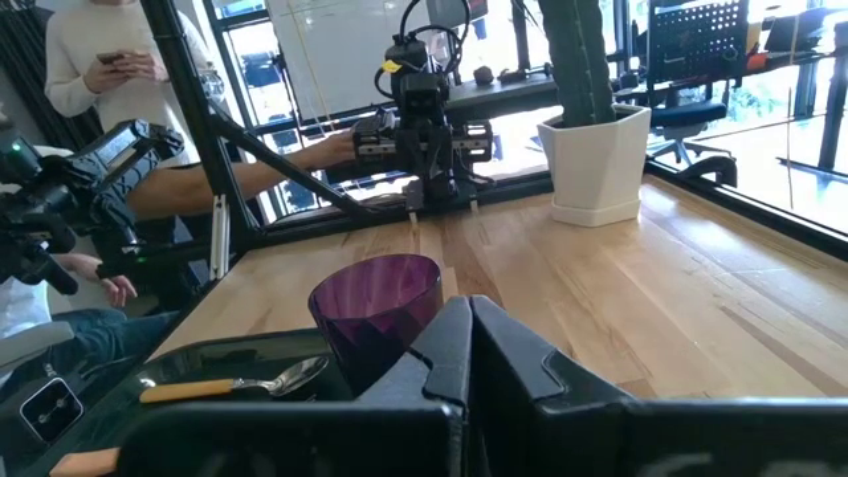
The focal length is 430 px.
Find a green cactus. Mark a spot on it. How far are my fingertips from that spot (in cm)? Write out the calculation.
Where the fingertips would meet: pixel (471, 314), depth ≈ 10.9 cm
Green cactus: pixel (581, 73), depth ≈ 55.2 cm
Ahead = object depth - fingertip depth = 55.2 - 10.9 = 44.3 cm
Right of the fingertips ≈ 18.4 cm
Down from the fingertips ≈ -23.3 cm
Straight-line distance = sqrt(ahead^2 + right^2 + down^2) = sqrt(44.3^2 + 18.4^2 + (-23.3)^2) = 53.3 cm
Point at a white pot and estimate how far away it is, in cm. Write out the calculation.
Pixel: (596, 153)
Opposite edges: (551, 175), (644, 159)
Apparent span = sqrt((644 - 551)^2 + (175 - 159)^2) = 94 px
Real span ≈ 12.0 cm
Distance from the camera = focal length * real span / apparent span = 430 * 12.0 / 94 = 54.9 cm
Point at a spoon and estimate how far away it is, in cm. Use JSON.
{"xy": [301, 372], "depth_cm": 39.7}
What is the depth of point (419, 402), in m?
0.06
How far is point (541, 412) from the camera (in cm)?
5.6
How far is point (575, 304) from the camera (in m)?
0.43
